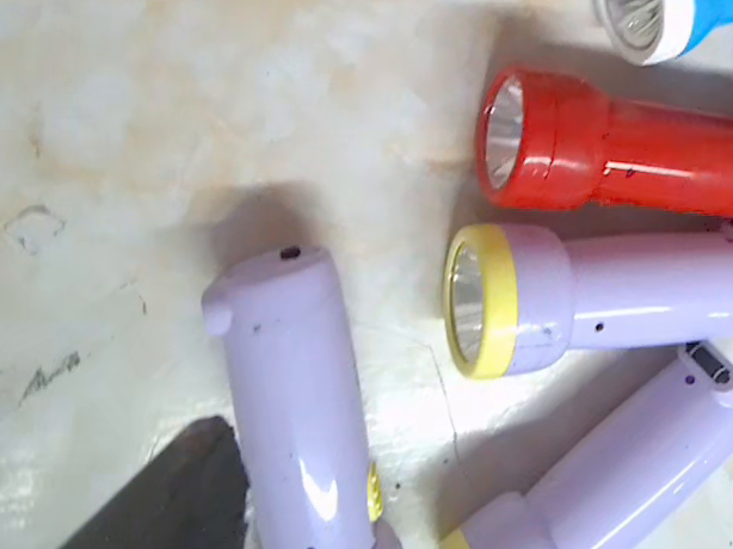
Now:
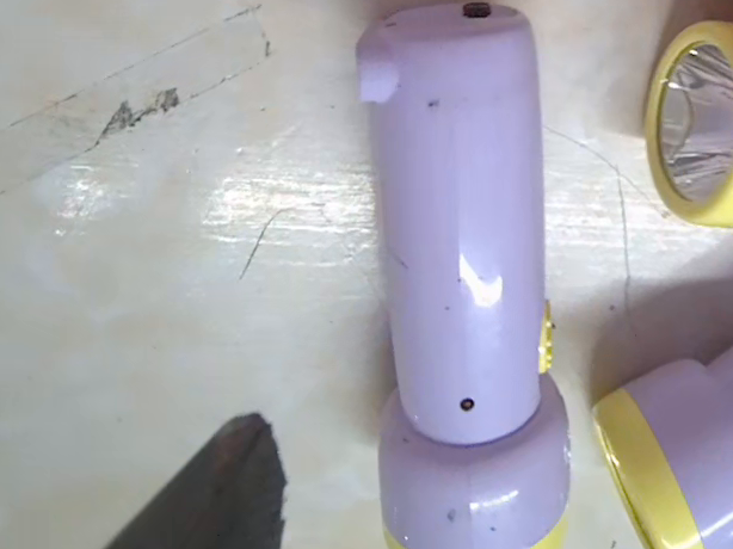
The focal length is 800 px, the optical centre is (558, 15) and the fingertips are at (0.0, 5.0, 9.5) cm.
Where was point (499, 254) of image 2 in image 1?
[325, 431]
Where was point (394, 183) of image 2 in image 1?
[240, 392]
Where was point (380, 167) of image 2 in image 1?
[232, 382]
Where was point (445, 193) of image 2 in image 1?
[276, 392]
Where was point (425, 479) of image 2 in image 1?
out of view
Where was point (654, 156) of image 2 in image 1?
[450, 333]
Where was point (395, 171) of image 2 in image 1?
[239, 383]
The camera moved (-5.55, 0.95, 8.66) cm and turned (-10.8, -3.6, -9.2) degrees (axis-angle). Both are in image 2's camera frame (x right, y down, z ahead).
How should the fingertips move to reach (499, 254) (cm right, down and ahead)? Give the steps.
Same point in image 1: (325, 431)
Lens distortion: small
Corrected for the turn = (325, 431) rotated by (10.8, 3.6, 9.2) degrees = (346, 216)
Disparity in x = 346 - 499 = -153 px
Pixels from centre = 346 - 558 = -212 px
Depth = (focal length · move right - pixels from centre · move ahead) / disparity = (800 · (-5.55) - (-212) · 8.66) / (-153) = (-4440 - (-1835.92)) / (-153) = -2604.08 / (-153) = 17.0 cm
Right of the camera ≈ -1.2 cm
Down from the camera ≈ 4.8 cm
Offset = (right, down, depth) - fingertips = (-1.2, 4.8, 17.0) - (0.0, 5.0, 9.5) = (-1.2, -0.2, 7.5) cm
Between the fingers? no
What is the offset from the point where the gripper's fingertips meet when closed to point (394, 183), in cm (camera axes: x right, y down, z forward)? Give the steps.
Same point in image 1: (240, 392)
Lens distortion: small
Corrected for the turn = (240, 392) rotated by (10.8, 3.6, 9.2) degrees = (274, 169)
Disparity in x = 274 - 394 = -120 px
Pixels from centre = 274 - 558 = -284 px
Depth = (focal length · move right - pixels from centre · move ahead) / disparity = (800 · (-5.55) - (-284) · 8.66) / (-120) = (-4440 - (-2459.44)) / (-120) = -1980.56 / (-120) = 16.5 cm
Right of the camera ≈ -3.4 cm
Down from the camera ≈ 3.2 cm
Offset = (right, down, depth) - fingertips = (-3.4, 3.2, 16.5) - (0.0, 5.0, 9.5) = (-3.4, -1.8, 7.0) cm
Between the fingers? no
